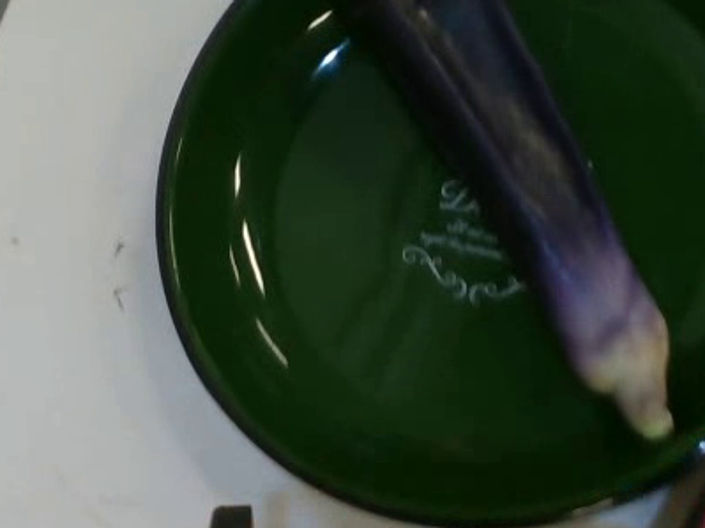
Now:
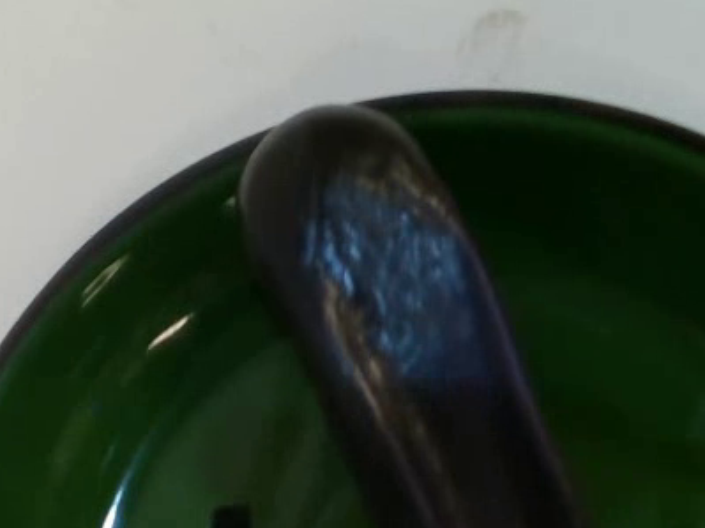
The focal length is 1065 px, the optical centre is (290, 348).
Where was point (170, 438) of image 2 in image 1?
[298, 128]
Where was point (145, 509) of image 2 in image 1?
[288, 173]
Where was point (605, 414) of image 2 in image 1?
[569, 64]
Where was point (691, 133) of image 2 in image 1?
out of view
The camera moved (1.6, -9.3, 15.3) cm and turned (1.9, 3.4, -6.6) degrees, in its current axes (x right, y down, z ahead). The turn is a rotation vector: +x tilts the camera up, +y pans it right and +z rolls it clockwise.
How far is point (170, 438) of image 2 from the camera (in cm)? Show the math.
In image 1: (298, 128)
Lens distortion: small
Corrected for the turn = (298, 128) rotated by (-1.9, -3.4, 6.6) degrees = (258, 163)
Disparity in y = 163 - 438 = -275 px
Pixels from centre = 163 - 348 = -185 px
Depth = (focal length · move down - pixels from centre · move ahead) / disparity = (1065 · (-9.3) - (-185) · 15.3) / (-275) = (-9904.5 - (-2830.5)) / (-275) = -7074 / (-275) = 25.7 cm
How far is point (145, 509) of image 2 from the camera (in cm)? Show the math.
In image 1: (288, 173)
Lens distortion: small
Corrected for the turn = (288, 173) rotated by (-1.9, -3.4, 6.6) degrees = (243, 206)
Disparity in y = 206 - 509 = -303 px
Pixels from centre = 206 - 348 = -142 px
Depth = (focal length · move down - pixels from centre · move ahead) / disparity = (1065 · (-9.3) - (-142) · 15.3) / (-303) = (-9904.5 - (-2172.6)) / (-303) = -7731.9 / (-303) = 25.5 cm
